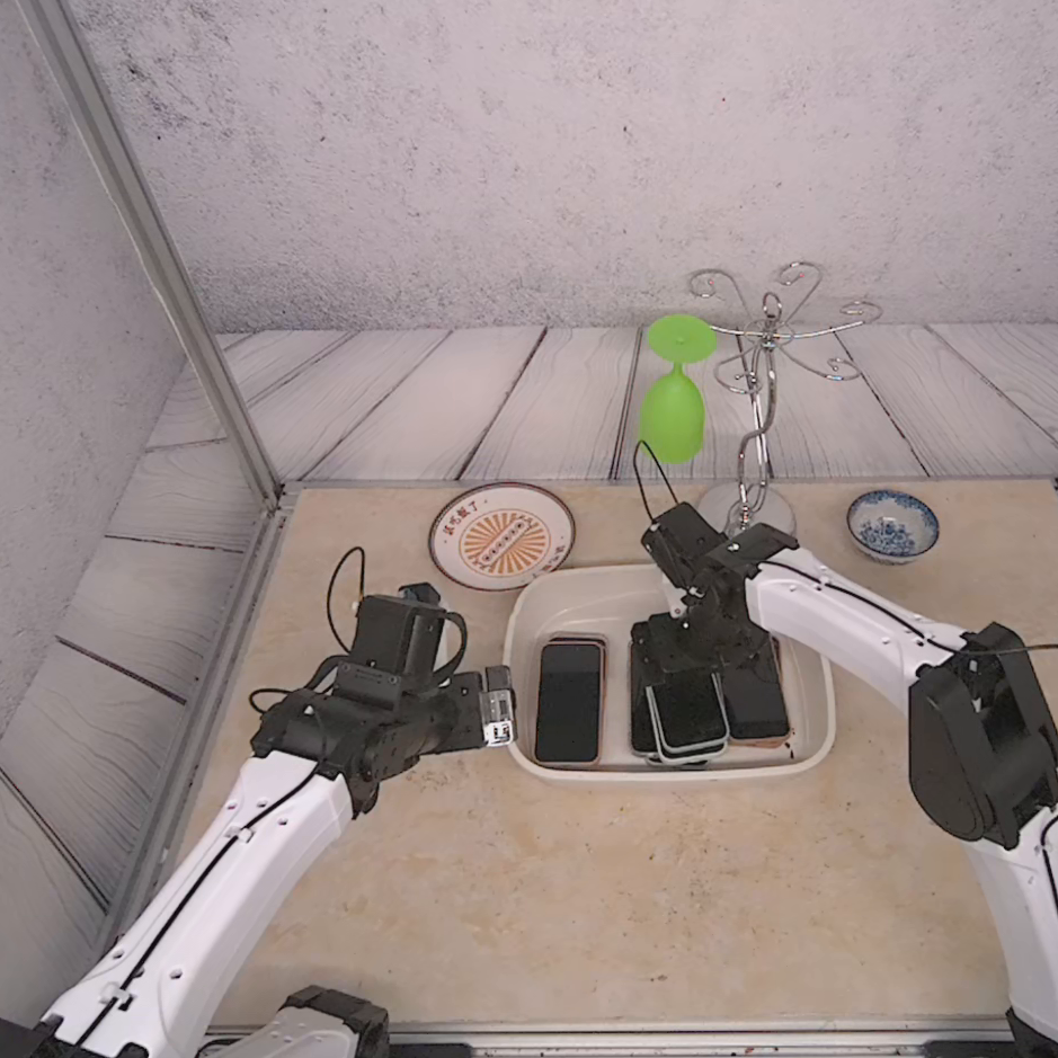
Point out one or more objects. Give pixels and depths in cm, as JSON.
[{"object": "orange patterned round plate", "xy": [497, 536], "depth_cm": 117.6}, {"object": "metal glass rack stand", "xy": [743, 499], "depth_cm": 116.0}, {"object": "blue white porcelain bowl", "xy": [890, 526], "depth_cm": 116.8}, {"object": "green plastic wine glass", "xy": [670, 429], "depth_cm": 99.7}]
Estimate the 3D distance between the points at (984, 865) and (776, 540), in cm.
29.3
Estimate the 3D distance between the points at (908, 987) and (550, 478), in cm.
79.7
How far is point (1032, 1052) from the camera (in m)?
0.667
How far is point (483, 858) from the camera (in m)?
0.894
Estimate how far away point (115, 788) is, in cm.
90.7
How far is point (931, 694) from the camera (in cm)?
55.5
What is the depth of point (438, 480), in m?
1.273
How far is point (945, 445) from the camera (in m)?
1.238
